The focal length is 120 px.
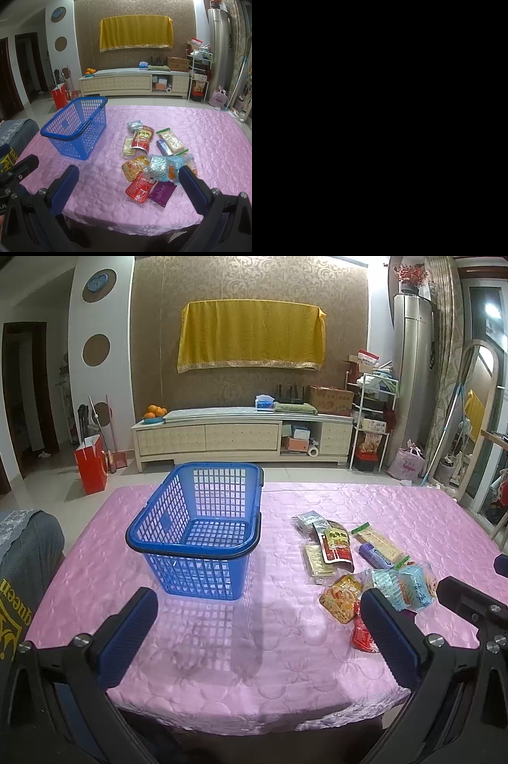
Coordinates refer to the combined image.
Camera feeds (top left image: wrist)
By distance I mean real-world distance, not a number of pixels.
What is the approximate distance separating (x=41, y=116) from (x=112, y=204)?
202.1cm

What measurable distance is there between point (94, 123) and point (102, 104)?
78 millimetres

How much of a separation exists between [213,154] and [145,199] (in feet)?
0.999

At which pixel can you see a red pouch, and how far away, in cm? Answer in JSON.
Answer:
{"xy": [140, 186], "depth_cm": 28.6}

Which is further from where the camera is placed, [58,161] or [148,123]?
[148,123]

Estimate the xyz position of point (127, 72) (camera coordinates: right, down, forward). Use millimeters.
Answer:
(20, -766, 1591)

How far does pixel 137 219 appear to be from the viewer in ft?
0.724

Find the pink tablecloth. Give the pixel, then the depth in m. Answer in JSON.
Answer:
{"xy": [215, 145], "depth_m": 0.378}

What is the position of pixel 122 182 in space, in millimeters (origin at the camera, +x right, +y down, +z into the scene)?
(-9, 160, 311)

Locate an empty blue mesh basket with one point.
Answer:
[77,127]

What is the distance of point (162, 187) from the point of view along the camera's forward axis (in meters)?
0.276

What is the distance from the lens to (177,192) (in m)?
0.267

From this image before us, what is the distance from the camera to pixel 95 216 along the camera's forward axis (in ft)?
0.750

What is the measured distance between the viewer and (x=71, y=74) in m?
1.976

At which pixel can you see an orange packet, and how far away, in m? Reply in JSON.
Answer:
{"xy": [134, 166], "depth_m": 0.340}

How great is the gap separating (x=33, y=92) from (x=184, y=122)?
4.438m

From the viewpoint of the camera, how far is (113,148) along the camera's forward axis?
0.424 meters

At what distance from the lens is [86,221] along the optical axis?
23.6 cm

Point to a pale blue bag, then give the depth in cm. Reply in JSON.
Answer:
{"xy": [174, 166], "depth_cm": 28.2}

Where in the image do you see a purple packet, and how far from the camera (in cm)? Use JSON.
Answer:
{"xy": [162, 192], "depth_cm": 26.4}

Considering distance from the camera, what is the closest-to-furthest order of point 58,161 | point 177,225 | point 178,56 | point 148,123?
point 177,225
point 58,161
point 148,123
point 178,56

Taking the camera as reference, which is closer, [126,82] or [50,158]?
[50,158]

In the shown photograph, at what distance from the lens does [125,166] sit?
34.6 centimetres
